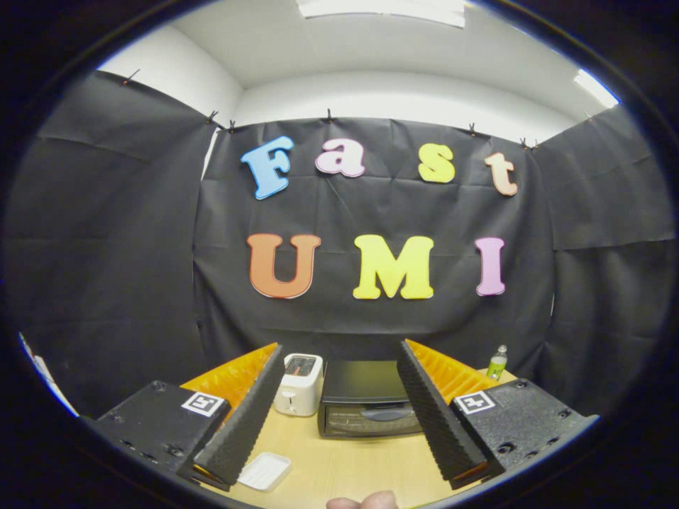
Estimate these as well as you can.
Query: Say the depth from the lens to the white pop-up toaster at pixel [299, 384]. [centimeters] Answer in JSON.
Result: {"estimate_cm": 55.3}
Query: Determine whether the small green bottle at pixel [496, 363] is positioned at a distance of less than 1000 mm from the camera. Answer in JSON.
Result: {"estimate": true}
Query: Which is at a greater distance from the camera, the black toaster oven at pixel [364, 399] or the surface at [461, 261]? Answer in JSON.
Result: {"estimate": "surface at [461, 261]"}
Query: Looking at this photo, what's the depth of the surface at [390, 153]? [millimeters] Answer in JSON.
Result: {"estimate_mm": 1054}
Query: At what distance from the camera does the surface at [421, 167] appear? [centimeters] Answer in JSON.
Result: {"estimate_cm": 104.5}
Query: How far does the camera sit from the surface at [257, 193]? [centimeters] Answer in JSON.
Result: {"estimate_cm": 107.3}
